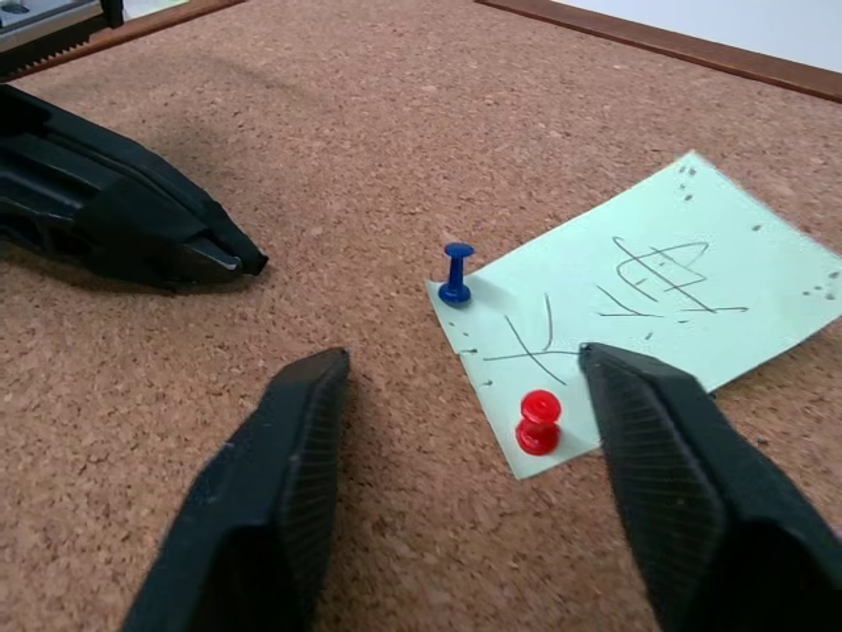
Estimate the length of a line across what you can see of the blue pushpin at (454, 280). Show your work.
Physical size ≈ 1.4 cm
Endpoints: (453, 306), (458, 243)
Size in the image = √((458 − 453)² + (306 − 243)²) = 63 px
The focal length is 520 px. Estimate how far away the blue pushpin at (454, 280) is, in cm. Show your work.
Distance = focal length × physical size / size in the image = 520 × 1.4 / 63 = 11.6 cm
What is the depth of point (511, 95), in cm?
18.5
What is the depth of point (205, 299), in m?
0.12
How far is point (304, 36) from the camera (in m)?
0.23
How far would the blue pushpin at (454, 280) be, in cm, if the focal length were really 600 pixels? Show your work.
Distance = focal length × physical size / size in the image = 600 × 1.4 / 63 = 13.3 cm
